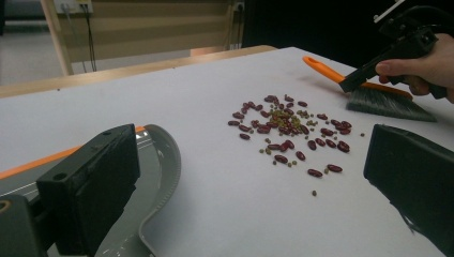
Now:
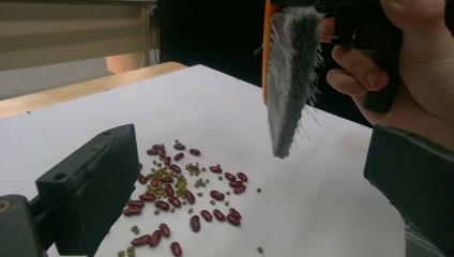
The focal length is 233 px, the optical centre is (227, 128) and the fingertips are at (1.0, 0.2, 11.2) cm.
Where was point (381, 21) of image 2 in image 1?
out of view
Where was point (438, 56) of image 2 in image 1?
out of view
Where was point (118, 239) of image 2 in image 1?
[257, 143]
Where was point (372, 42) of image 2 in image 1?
out of view
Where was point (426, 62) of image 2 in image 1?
out of view
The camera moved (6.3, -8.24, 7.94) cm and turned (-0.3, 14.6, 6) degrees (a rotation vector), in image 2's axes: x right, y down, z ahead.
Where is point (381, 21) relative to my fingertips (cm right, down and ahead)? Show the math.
Same point in image 1: out of view, so can't triangulate
Estimated depth ≈ 16.6 cm
Right of the camera = (x - centre x) * depth / focal length = (381 - 227) * 16.6 / 233 = 11.0 cm
Down from the camera = (y - centre y) * depth / focal length = (21 - 128) * 16.6 / 233 = -7.6 cm
From the fingertips = (right, down, depth) - fingertips = (11.0, -7.6, 16.6) - (1.0, 0.2, 11.2) = (10.0, -7.8, 5.4) cm
Between the fingers? no
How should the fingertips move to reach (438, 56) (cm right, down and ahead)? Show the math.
Same point in image 1: out of view, so can't triangulate
Estimated depth ≈ 15.6 cm
Right of the camera ≈ 14.3 cm
Down from the camera ≈ -4.9 cm
From the fingertips = (right, down, depth) - fingertips = (14.3, -4.9, 15.6) - (1.0, 0.2, 11.2) = (13.3, -5.1, 4.4) cm
Between the fingers? no
